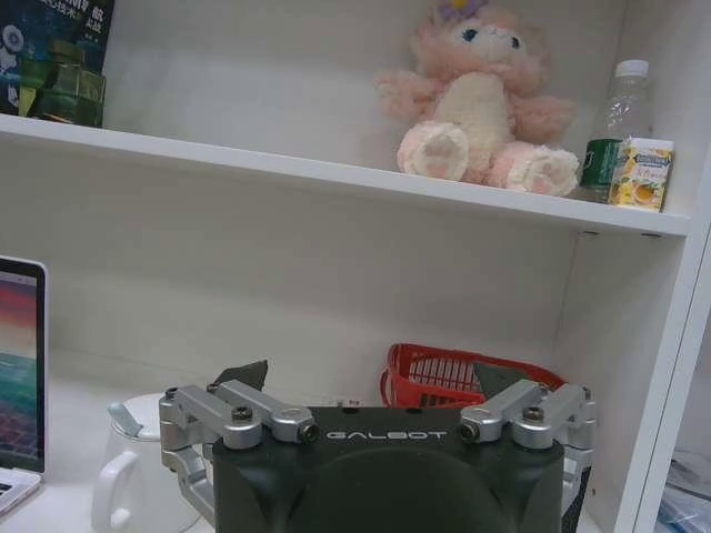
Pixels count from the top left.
**Question:** I'm trying to tell which is farther from the camera, the mug at 139,466 or the surface at 591,146. Return JSON.
**Answer:** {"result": "surface at 591,146"}

**Question:** I'm trying to tell which is farther from the camera, the surface at 240,157 or the surface at 362,228. Return JSON.
**Answer:** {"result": "surface at 362,228"}

**Question:** I'm trying to tell which is farther from the camera, the surface at 549,308 or the surface at 247,162. Return JSON.
**Answer:** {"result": "surface at 549,308"}

**Question:** Could you check if the surface at 267,148 is closer to the camera than 1000 mm? Return JSON.
**Answer:** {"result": true}

**Question:** At what distance from the camera does the surface at 468,363 appear, in millimeters? Return JSON.
**Answer:** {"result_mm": 672}

**Question:** what is distance between the surface at 591,146 and the mug at 139,466
In millimeters, please. Return JSON.
**Answer:** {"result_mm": 579}

